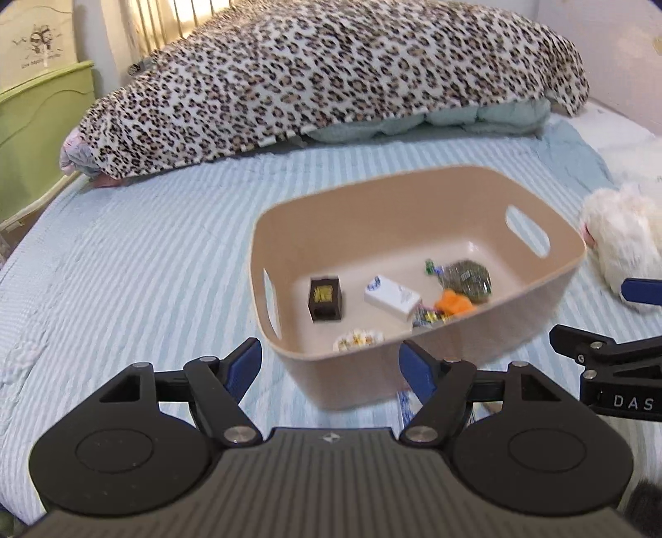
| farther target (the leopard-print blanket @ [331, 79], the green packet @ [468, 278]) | leopard-print blanket |
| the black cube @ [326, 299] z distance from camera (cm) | 32.2 |
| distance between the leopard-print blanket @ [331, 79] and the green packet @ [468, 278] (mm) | 499 |
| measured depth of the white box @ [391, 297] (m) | 0.333 |
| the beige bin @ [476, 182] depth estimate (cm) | 34.1 |
